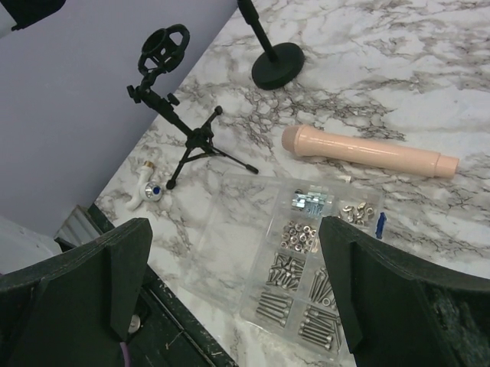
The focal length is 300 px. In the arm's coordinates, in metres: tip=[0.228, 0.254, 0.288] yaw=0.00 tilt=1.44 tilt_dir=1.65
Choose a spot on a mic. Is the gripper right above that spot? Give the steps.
Mic: at (303, 141)
Going straight down, the gripper lands at: (350, 306)
Offset right in the image ≈ -0.017 m
Offset up in the image ≈ 0.223 m
Image right, in the arm's axes = (cos(yaw), sin(yaw)) = (cos(0.00), sin(0.00)) = (1.000, 0.000)
Image up, in the arm's axes = (-sin(yaw), cos(yaw)) = (0.000, 1.000)
Move = offset right × image right + offset up × image up = -0.017 × (1.000, 0.000) + 0.223 × (0.000, 1.000) = (-0.017, 0.223) m
Goal = tip + move = (0.228, 0.254) + (-0.017, 0.223) = (0.211, 0.477) m
Length of the move = √((-0.017)² + 0.223²) = 0.224 m
Lined up (within 0.02 m)? 0.224 ≥ 0.02, so no
